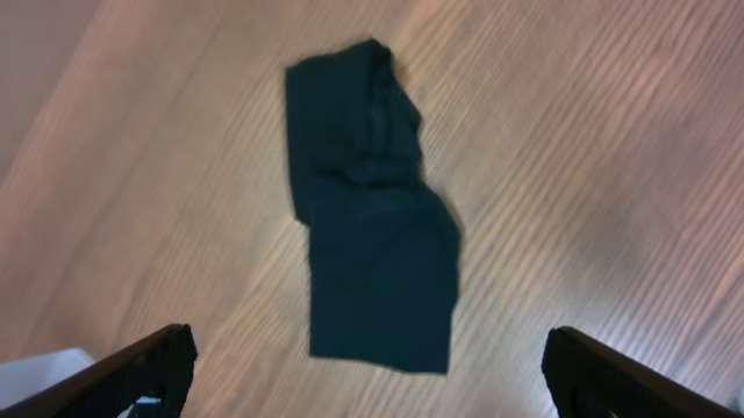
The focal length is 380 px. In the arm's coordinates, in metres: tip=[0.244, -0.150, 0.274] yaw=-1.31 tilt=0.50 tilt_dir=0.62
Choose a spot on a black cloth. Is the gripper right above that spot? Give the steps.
Black cloth: pixel (373, 214)
Where the gripper would land: (423, 252)
Offset right in the image: about -0.051 m
Offset up in the image: about 0.037 m
Image right, in the arm's axes = (cos(yaw), sin(yaw)) = (cos(-1.31), sin(-1.31)) = (0.258, -0.966)
Image up, in the arm's axes = (-sin(yaw), cos(yaw)) = (0.966, 0.258)
Move = offset right * image right + offset up * image up = -0.051 * (0.258, -0.966) + 0.037 * (0.966, 0.258) = (0.023, 0.059) m
Target = tip + move = (0.244, -0.150) + (0.023, 0.059) = (0.267, -0.091) m
Length of the move = sqrt(0.023^2 + 0.059^2) = 0.063 m
Lined up (within 0.02 m)? 0.063 >= 0.02, so no
